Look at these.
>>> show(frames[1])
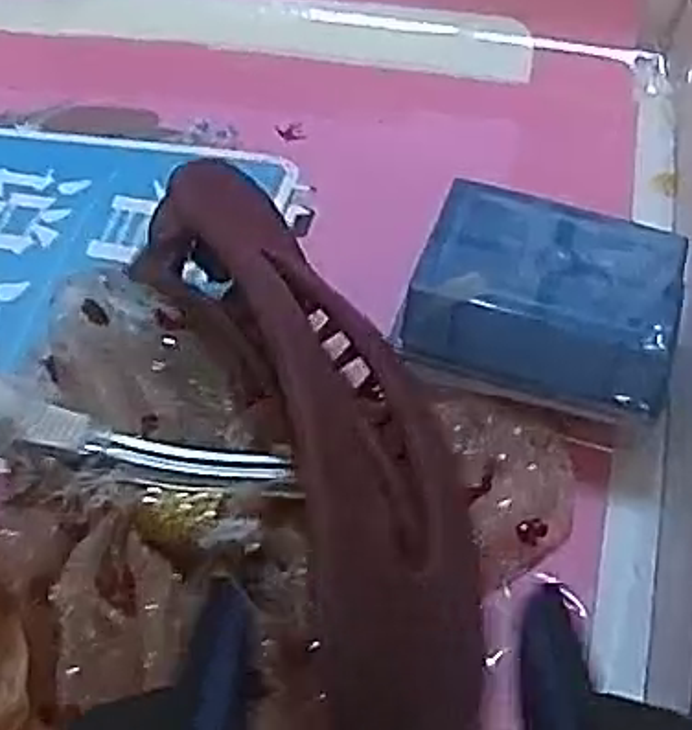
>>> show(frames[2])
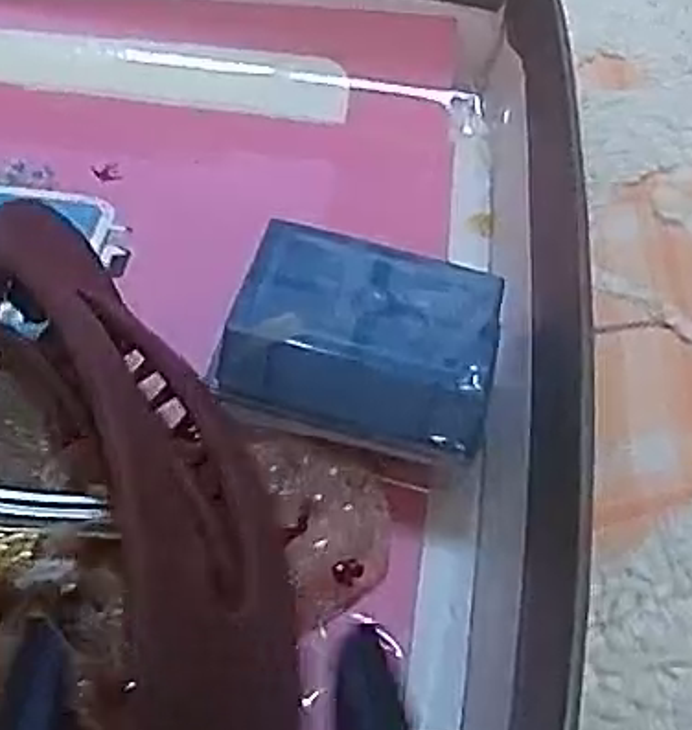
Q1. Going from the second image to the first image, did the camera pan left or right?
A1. left

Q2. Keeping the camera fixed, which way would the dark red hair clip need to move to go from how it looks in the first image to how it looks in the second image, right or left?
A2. left

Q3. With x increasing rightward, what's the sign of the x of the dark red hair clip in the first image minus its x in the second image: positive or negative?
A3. positive

